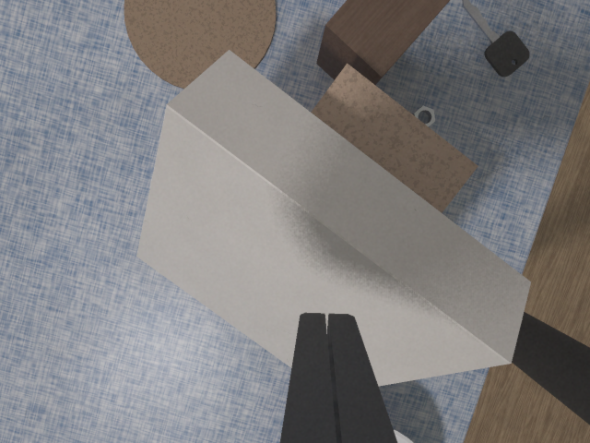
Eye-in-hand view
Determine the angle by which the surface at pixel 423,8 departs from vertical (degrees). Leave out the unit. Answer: 90
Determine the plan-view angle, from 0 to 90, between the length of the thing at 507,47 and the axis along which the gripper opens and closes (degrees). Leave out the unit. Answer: 47
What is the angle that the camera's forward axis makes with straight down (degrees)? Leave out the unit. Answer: 5
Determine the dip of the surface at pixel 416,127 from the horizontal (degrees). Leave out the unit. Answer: 0
